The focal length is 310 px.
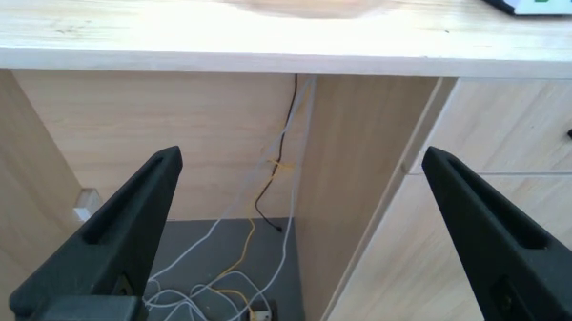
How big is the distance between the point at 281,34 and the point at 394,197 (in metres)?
0.25

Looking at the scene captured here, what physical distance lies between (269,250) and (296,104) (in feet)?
1.89

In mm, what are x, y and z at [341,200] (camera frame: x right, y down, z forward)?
(108, 79, 613)

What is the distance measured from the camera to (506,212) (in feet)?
0.31

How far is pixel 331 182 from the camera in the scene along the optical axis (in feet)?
2.27

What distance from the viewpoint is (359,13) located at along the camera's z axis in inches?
10.79

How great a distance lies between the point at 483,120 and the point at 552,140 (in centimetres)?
10.0

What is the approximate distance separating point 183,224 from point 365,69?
43.59 inches

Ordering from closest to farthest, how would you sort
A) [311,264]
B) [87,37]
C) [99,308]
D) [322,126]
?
[99,308], [87,37], [322,126], [311,264]

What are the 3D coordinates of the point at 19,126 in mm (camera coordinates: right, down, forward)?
(-660, -85, 762)

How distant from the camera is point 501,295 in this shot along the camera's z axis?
0.278ft

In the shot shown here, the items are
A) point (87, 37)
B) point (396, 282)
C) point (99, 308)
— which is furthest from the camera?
point (396, 282)

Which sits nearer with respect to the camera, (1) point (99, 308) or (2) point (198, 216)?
(1) point (99, 308)

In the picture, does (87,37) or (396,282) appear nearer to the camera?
(87,37)

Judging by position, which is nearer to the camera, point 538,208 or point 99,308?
point 99,308

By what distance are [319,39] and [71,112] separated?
2.782 feet

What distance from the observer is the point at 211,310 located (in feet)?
3.33

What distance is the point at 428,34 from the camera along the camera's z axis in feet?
0.85

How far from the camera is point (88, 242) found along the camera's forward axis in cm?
7.9

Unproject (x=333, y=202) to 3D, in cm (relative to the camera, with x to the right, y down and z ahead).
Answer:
(10.1, 9.2, 67.5)

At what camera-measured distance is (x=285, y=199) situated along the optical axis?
1172 mm

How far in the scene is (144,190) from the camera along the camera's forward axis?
9.9 centimetres

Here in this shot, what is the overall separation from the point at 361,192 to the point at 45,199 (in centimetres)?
86.1
